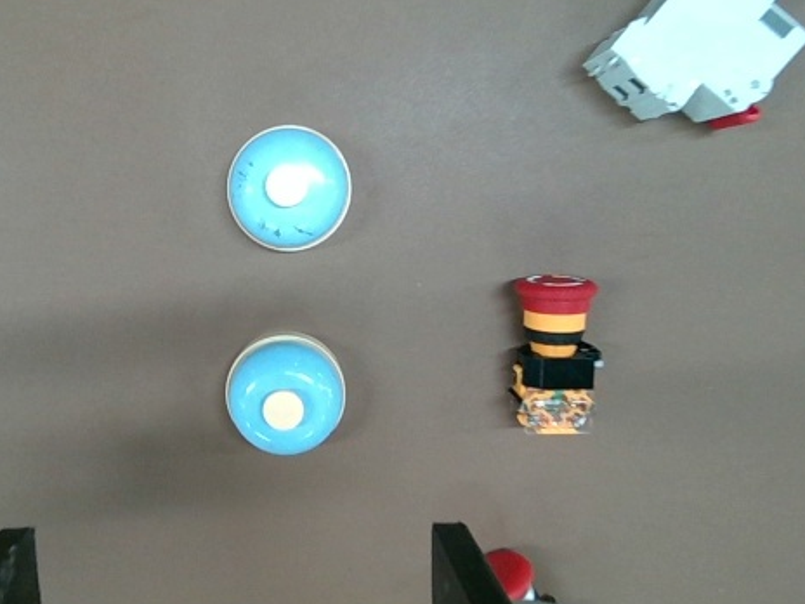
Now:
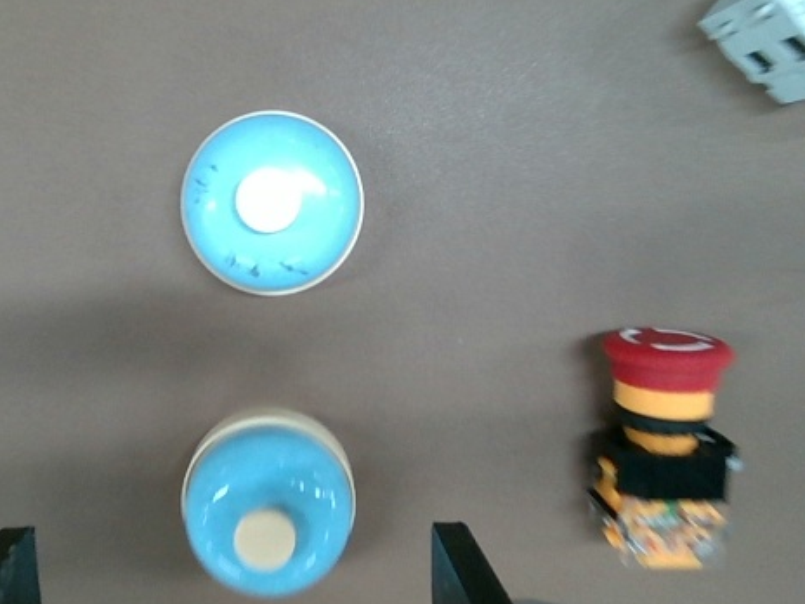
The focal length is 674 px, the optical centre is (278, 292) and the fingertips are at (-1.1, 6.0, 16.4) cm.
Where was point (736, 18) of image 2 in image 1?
[601, 63]
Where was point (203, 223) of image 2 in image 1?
[243, 200]
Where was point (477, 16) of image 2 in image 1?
[431, 59]
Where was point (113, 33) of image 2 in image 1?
[180, 72]
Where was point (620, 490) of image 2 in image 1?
[525, 384]
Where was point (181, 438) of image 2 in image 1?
[224, 353]
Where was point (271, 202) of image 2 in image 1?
[289, 186]
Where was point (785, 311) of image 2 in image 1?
[643, 263]
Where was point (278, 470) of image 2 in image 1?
[292, 369]
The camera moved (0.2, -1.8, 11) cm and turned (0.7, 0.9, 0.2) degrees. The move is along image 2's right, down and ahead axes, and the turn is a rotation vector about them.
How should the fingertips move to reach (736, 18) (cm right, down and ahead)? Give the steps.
In image 1: (601, 63)
Lens distortion: small
With the camera's turn undone = (601, 63) rotated by (-0.7, -0.9, -0.2) degrees = (586, 73)
Parallax in x = 586 − 736 = -150 px
Pixels from centre = 586 − 278 = 308 px
Depth = (focal length × move right − pixels from centre × move ahead) ÷ parallax = (674 × 0.2 − 308 × 11) ÷ (-150) = (134.8 − 3388) ÷ (-150) = -3253.2 ÷ (-150) = 21.7 cm
Right of the camera ≈ 15.0 cm
Down from the camera ≈ -9.0 cm
Offset = (right, down, depth) − fingertips = (15.0, -9.0, 21.7) − (-1.1, 6.0, 16.4) = (16.1, -15.0, 5.3) cm
Between the fingers? no
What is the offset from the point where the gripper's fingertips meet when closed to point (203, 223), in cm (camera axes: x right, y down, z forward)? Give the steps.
In image 1: (243, 200)
Lens distortion: small
With the camera's turn undone = (243, 200) rotated by (-0.7, -0.9, -0.2) degrees = (232, 208)
Parallax in x = 232 − 203 = 29 px
Pixels from centre = 232 − 278 = -46 px
Depth = (focal length × move right − pixels from centre × move ahead) ÷ parallax = (674 × 0.2 − (-46) × 11) ÷ 29 = (134.8 − (-506)) ÷ 29 = 640.8 ÷ 29 = 22.1 cm
Right of the camera = (x − centre x) × depth ÷ focal length = (203 − 278) × 22.1 ÷ 674 = -2.5 cm
Down from the camera = (y − centre y) × depth ÷ focal length = (223 − 292) × 22.1 ÷ 674 = -2.3 cm
Offset = (right, down, depth) − fingertips = (-2.5, -2.3, 22.1) − (-1.1, 6.0, 16.4) = (-1.4, -8.3, 5.7) cm
Between the fingers? no
